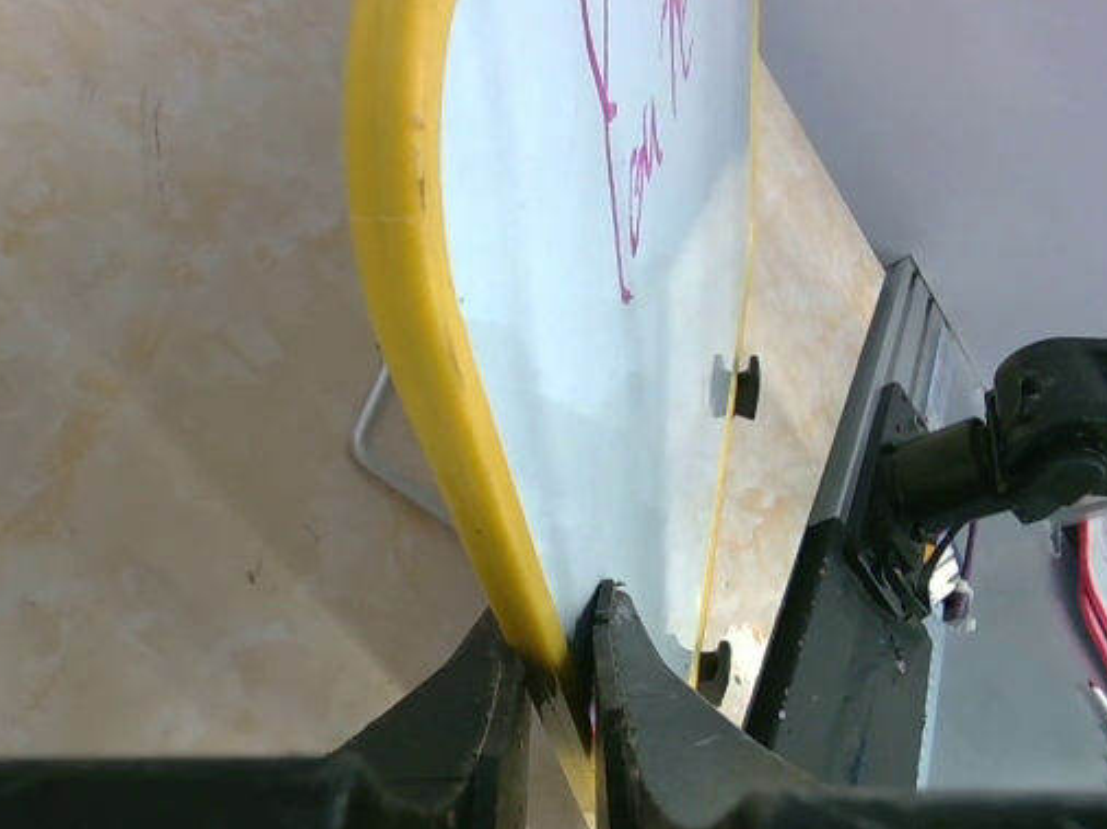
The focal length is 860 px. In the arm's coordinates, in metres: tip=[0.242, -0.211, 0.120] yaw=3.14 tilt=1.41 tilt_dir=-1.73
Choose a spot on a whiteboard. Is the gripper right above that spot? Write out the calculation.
Whiteboard: at (598, 92)
Where the gripper would land: (278, 719)
Offset right in the image ≈ -0.039 m (as if seen from straight overhead; perspective puts the point's pixel right of the landing spot)
Offset up in the image ≈ 0.052 m
Image right, in the arm's axes = (cos(yaw), sin(yaw)) = (cos(3.14), sin(3.14)) = (-1.000, 0.002)
Image up, in the arm's axes = (-sin(yaw), cos(yaw)) = (-0.002, -1.000)
Move = offset right × image right + offset up × image up = -0.039 × (-1.000, 0.002) + 0.052 × (-0.002, -1.000) = (0.039, -0.052) m
Target = tip + move = (0.242, -0.211) + (0.039, -0.052) = (0.281, -0.263) m
Distance to move = √(0.039² + (-0.052)²) = 0.065 m
Lined up (within 0.02 m)? 0.065 ≥ 0.02, so no
